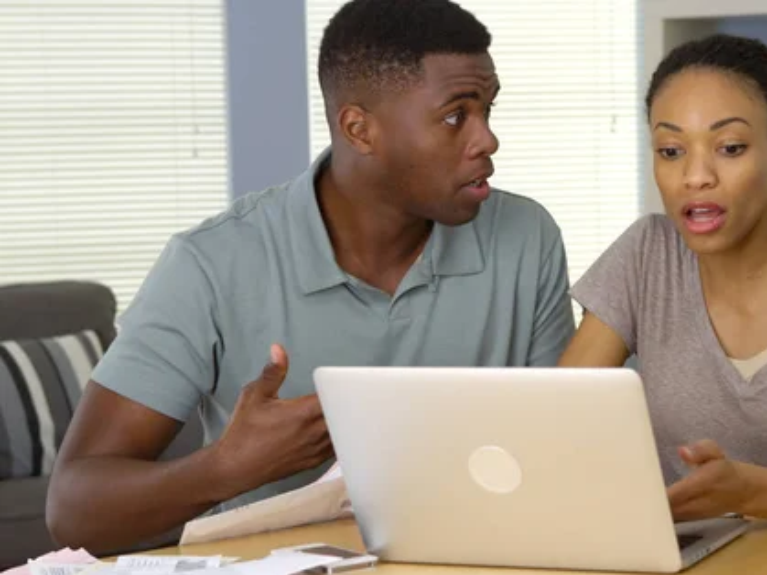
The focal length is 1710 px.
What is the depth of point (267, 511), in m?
1.857
